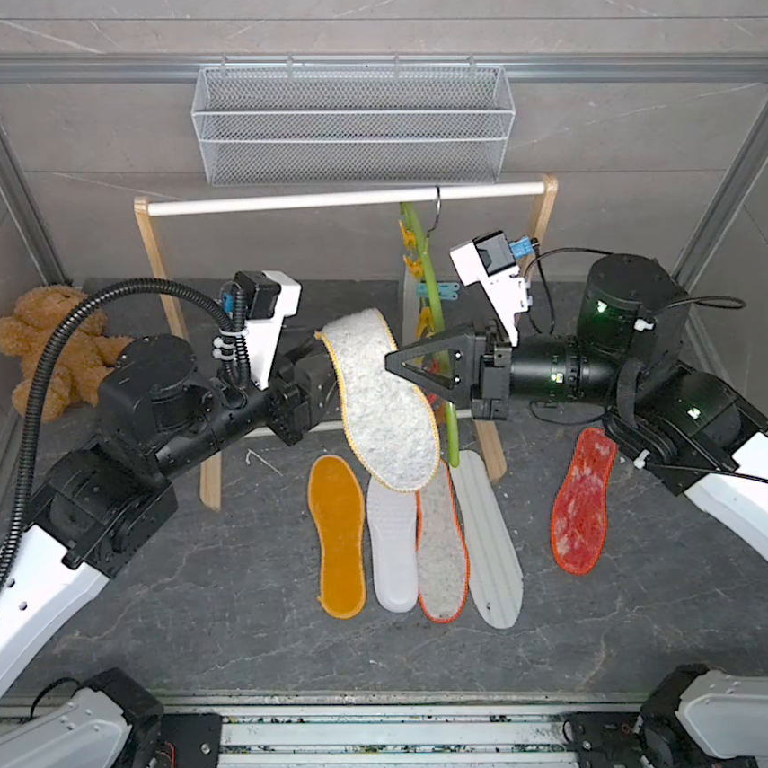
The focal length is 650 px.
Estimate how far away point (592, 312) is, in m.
0.485
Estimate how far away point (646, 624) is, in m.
0.846
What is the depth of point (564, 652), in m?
0.823
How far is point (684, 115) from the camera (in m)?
1.006
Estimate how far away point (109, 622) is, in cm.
84.5
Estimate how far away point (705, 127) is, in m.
1.037
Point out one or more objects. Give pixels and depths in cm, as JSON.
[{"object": "yellow fuzzy insole", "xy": [337, 495], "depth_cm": 94.6}, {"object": "grey striped insole", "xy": [497, 587], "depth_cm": 87.0}, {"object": "red orange-edged insole", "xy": [580, 519], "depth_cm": 92.5}, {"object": "white wire mesh basket", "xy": [467, 128], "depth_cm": 90.5}]
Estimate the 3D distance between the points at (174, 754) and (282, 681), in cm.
14.2
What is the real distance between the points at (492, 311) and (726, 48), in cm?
70.4
